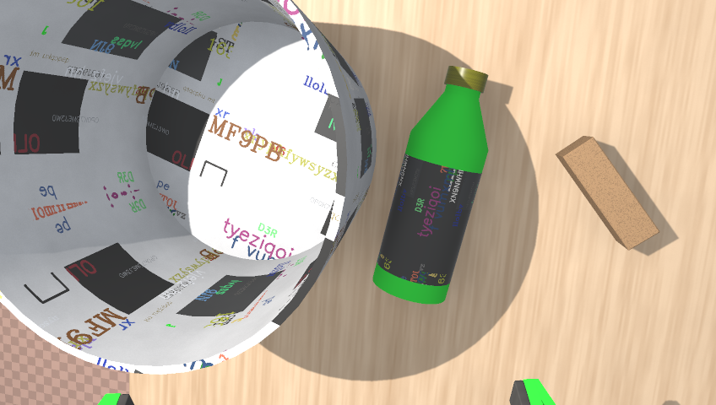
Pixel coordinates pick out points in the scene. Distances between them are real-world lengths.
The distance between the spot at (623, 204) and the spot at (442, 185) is 130 millimetres.
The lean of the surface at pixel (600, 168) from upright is 90°.
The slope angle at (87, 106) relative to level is 85°.
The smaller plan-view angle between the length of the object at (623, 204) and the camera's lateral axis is 54°.
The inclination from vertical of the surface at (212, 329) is 4°.
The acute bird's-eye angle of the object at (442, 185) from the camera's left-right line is 76°.
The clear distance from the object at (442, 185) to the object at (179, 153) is 21 millimetres.
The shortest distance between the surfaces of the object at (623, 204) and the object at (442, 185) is 52 millimetres.
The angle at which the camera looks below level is 76°.
